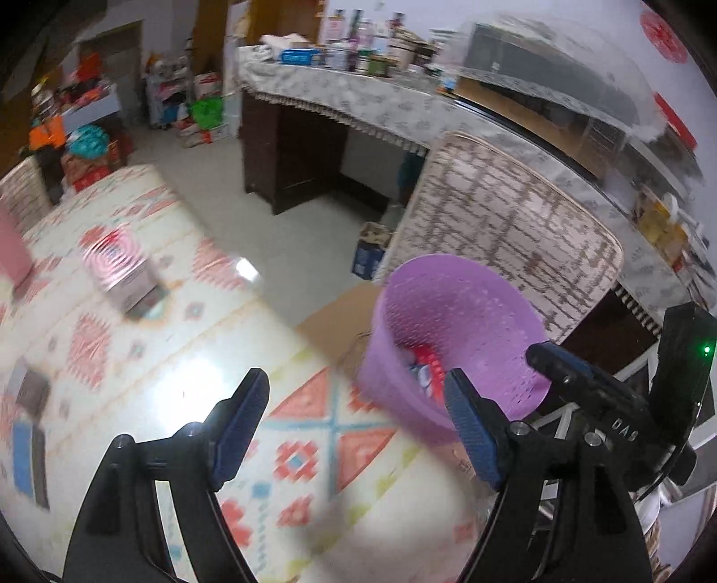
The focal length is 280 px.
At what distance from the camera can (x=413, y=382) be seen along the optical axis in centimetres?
20.4

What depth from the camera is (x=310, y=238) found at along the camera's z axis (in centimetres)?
146.0

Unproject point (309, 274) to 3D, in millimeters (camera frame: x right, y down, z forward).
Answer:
(-226, -117, 1303)

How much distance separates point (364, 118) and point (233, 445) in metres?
0.99

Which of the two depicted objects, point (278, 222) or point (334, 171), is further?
point (334, 171)

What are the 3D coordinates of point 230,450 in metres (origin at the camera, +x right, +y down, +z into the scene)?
(-0.041, 0.049, 0.072)

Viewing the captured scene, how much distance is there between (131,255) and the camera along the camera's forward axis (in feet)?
0.66

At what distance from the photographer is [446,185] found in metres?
0.45

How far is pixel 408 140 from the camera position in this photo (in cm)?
76.3

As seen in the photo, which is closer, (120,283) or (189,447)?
(189,447)

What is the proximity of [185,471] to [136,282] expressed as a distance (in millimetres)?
238

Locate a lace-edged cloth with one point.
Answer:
[358, 103]

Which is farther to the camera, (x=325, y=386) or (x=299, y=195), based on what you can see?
(x=299, y=195)

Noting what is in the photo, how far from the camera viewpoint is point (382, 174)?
1.56 m

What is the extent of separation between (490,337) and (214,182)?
6.658 feet

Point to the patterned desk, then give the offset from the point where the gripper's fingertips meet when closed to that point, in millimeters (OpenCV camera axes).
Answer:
(148, 340), offset (-195, 5, 71)

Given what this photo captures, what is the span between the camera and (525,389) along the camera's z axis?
10.20 inches

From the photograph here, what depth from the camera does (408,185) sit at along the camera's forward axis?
1.16m

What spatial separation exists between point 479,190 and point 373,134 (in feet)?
1.90

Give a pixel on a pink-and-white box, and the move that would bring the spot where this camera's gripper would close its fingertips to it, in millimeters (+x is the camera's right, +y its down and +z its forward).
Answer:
(120, 278), offset (-222, -53, 57)
